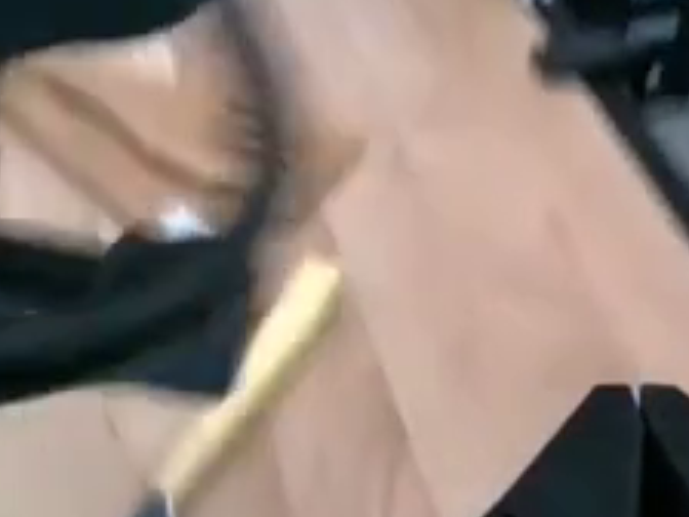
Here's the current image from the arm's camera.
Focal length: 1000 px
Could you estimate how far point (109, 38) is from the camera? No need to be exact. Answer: The camera is 15 centimetres from point (109, 38).
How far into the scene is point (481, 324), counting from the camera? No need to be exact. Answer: Somewhere near 40 centimetres.
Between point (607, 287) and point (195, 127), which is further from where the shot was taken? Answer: Point (195, 127) lies farther out.
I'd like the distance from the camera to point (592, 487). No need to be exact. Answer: Looks like 8 centimetres.
